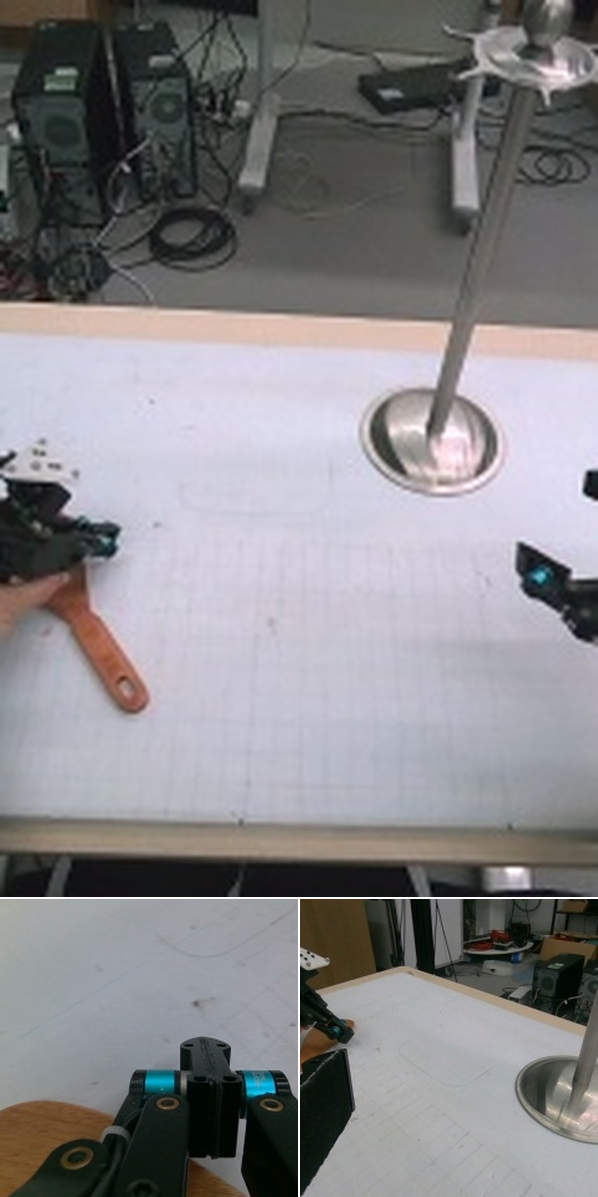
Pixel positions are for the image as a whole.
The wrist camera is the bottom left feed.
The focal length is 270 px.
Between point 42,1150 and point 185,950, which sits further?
point 185,950

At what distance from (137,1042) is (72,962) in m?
0.062

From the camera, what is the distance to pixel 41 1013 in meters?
0.140

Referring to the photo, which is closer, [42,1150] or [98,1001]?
[42,1150]

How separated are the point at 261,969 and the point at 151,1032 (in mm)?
79

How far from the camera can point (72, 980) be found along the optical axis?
0.489ft

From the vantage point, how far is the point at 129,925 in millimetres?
168

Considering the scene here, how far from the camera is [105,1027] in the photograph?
0.447 ft

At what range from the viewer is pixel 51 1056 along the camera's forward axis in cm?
12.9

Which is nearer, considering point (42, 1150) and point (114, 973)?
point (42, 1150)

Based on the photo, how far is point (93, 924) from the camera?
0.553ft

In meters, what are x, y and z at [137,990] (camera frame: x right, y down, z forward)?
(-0.006, -0.031, 0.147)

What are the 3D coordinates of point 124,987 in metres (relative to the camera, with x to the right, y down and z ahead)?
(-0.013, -0.032, 0.147)

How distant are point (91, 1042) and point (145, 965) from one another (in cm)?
5.6

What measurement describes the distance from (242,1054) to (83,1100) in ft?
0.254

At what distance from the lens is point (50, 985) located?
0.483 ft

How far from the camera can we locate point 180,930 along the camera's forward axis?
168 mm
